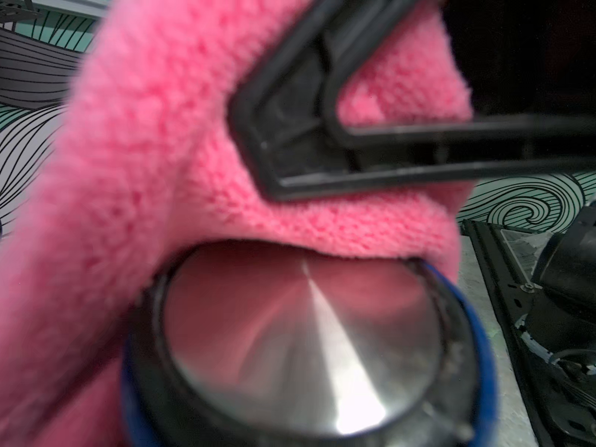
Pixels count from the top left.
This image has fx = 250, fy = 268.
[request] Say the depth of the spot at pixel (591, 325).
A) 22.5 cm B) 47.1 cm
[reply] A
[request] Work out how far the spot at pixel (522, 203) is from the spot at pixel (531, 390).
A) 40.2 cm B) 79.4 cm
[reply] A
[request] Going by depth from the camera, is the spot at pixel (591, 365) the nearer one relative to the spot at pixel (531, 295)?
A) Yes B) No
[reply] A
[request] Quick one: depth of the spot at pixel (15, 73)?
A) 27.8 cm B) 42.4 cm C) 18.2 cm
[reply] B
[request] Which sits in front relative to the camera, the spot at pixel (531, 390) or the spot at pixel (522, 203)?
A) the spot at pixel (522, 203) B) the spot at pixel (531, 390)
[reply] B
